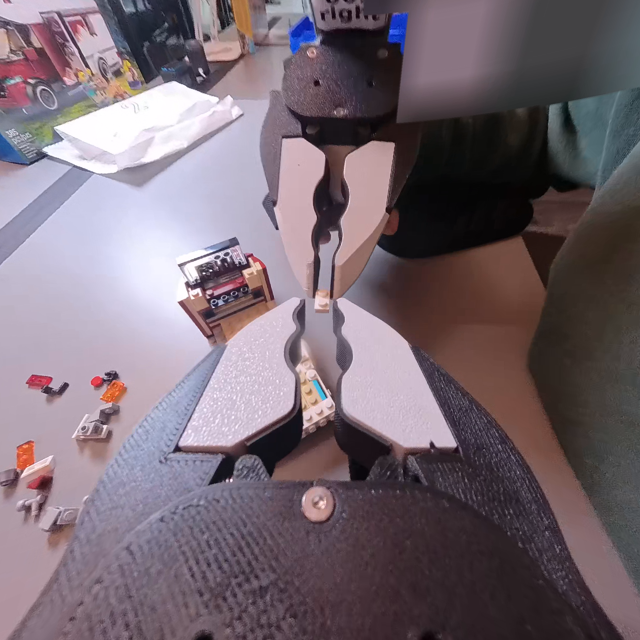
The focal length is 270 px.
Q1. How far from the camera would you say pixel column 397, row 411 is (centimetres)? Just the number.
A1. 7.2

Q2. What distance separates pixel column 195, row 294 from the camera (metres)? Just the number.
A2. 0.188

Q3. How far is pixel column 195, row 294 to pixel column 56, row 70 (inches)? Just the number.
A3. 20.7

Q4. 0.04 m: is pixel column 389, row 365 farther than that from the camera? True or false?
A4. True

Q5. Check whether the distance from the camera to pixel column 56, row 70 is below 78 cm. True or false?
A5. True

